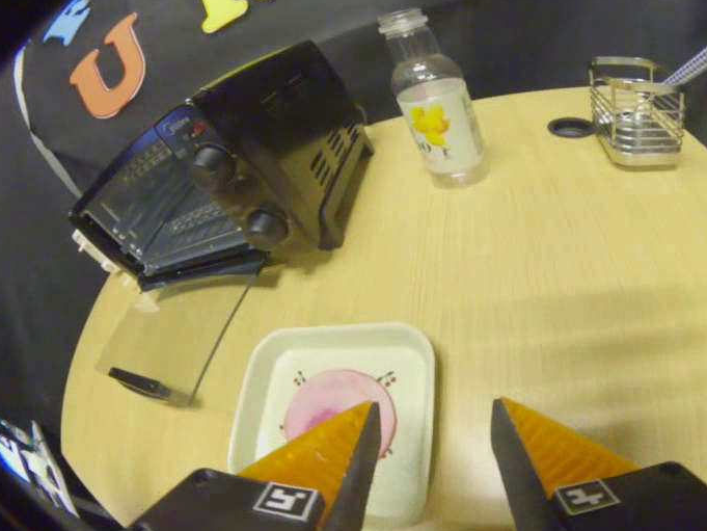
sensor-to-spot at (328,523) distance	61 millimeters
the spot at (183,307) camera range	389 millimeters
depth to the spot at (617,412)	120 millimeters
depth to the spot at (510,108)	372 millimeters
range to the spot at (484,130)	355 millimeters
the spot at (310,488) observed depth	78 millimeters
camera range to the spot at (276,376)	241 millimeters
real distance the spot at (484,130) to the spot at (328,523)	426 millimeters
